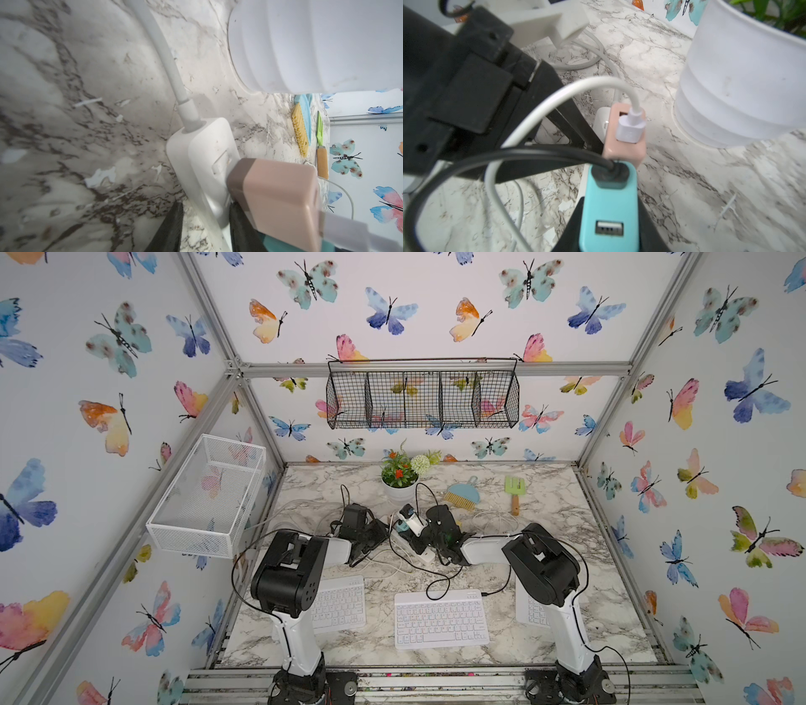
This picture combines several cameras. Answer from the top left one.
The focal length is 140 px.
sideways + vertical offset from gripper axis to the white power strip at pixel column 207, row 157 Right: 0.1 in and up: 1.6 in
